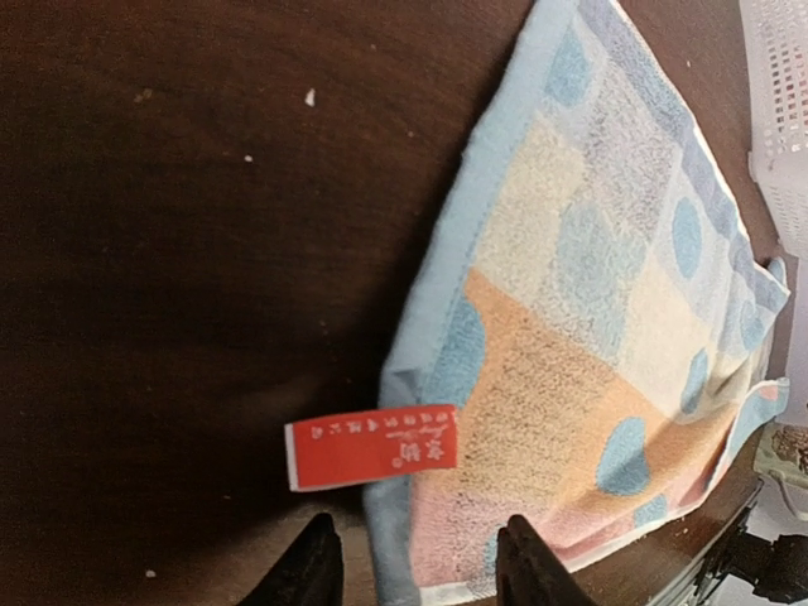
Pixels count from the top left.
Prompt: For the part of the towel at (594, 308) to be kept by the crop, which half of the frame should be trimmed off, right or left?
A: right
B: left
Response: B

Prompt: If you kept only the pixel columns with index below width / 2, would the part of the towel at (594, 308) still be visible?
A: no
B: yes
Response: A

